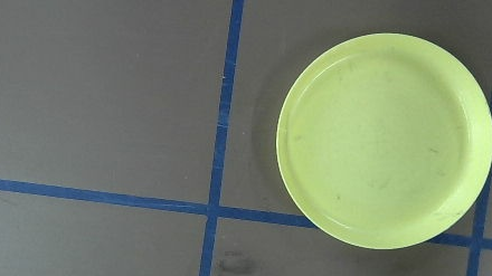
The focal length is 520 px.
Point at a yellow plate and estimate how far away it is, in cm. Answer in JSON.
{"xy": [386, 135], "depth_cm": 45.7}
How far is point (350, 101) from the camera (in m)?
0.456
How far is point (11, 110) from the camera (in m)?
0.467
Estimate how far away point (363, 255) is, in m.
0.464
